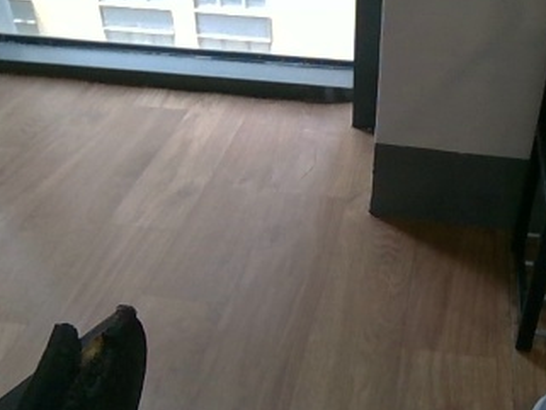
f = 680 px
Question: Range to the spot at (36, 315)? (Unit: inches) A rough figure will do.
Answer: 33 inches

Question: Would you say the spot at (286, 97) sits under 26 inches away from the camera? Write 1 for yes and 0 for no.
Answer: 0

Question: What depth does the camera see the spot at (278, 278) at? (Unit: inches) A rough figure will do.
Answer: 34 inches

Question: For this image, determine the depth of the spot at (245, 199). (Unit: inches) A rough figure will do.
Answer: 39 inches

